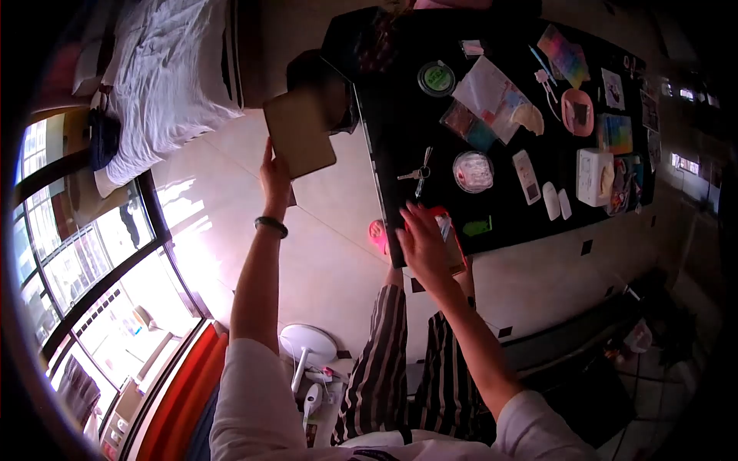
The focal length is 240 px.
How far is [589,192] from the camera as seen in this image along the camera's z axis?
18.99 inches

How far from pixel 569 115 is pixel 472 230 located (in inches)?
18.01

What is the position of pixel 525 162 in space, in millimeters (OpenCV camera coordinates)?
(400, -161, 531)

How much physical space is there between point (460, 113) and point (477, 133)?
0.214ft

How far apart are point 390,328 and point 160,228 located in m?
1.620

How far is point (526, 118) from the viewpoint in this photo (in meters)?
0.489

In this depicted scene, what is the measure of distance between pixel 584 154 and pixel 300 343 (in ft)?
5.625

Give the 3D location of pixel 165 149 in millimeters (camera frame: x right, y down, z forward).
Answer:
(-743, -257, 555)

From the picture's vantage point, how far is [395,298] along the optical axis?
2.517 feet

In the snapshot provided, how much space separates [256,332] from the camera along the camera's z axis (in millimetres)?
299

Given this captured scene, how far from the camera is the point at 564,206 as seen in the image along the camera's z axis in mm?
571

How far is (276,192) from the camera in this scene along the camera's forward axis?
41.3 centimetres

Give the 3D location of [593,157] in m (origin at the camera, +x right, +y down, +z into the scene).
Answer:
(0.634, -0.189, 0.452)

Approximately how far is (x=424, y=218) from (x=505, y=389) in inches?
13.75

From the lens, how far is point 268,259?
34.9cm

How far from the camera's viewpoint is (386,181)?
59.5 cm

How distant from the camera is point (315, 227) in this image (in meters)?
1.095

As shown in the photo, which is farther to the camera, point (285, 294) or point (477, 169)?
point (285, 294)

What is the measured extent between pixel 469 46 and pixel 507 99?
0.168m
